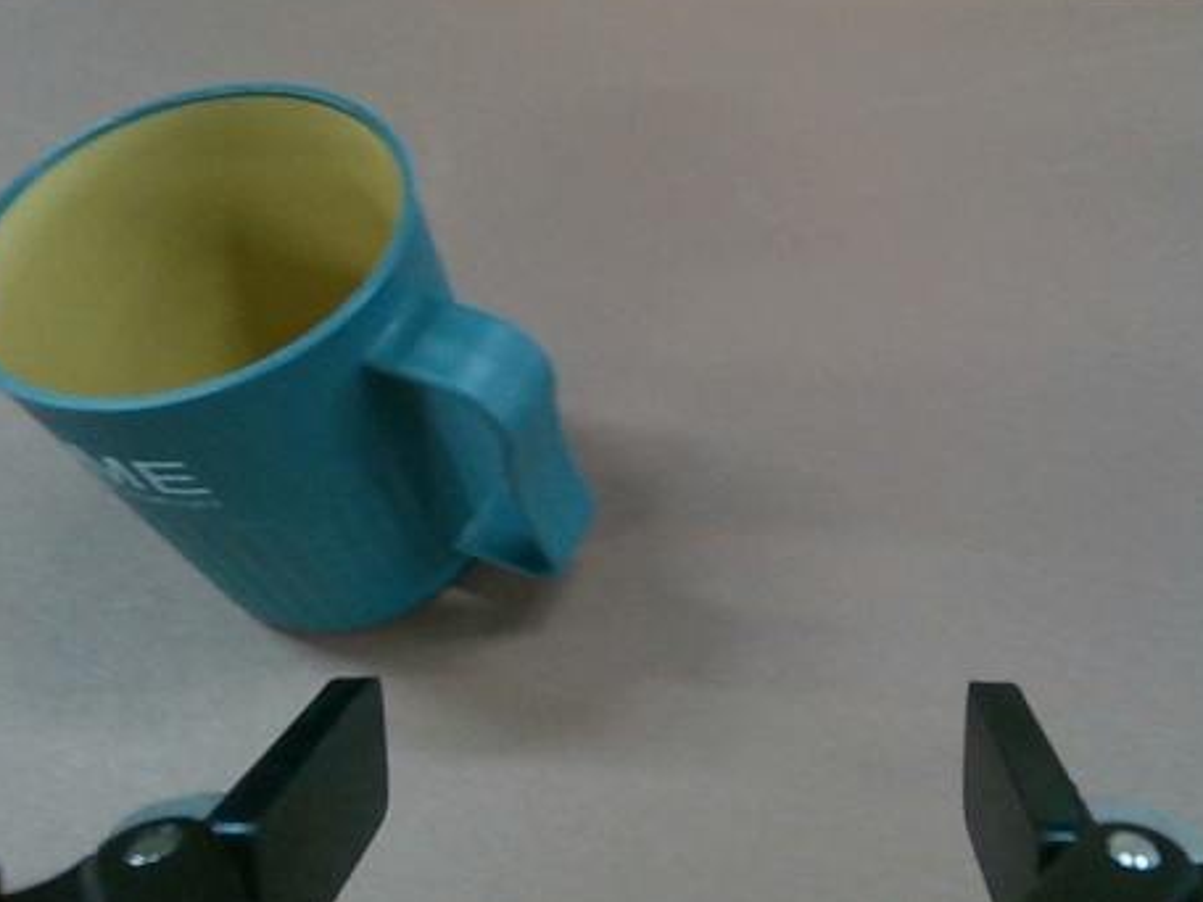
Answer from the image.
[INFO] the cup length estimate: 120 millimeters.
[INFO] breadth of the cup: 71 millimeters.
